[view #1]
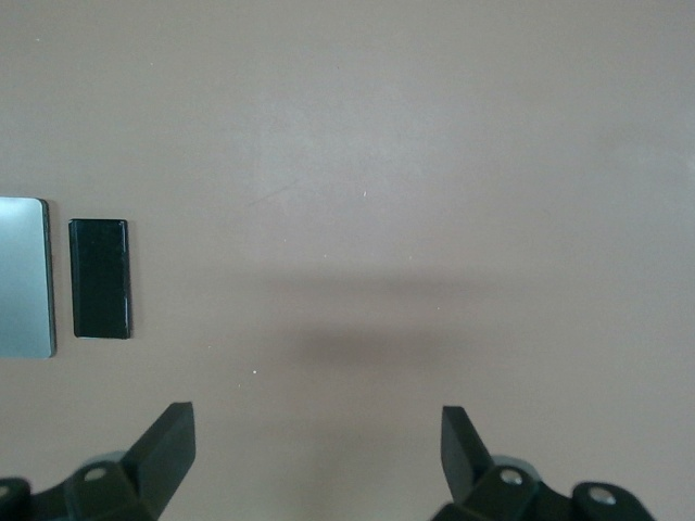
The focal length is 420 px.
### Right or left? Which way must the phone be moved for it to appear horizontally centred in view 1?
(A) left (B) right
B

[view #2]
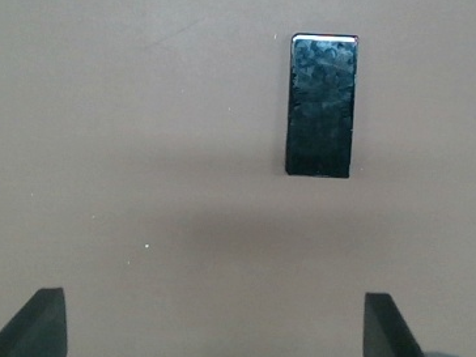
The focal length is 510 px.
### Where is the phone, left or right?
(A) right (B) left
A

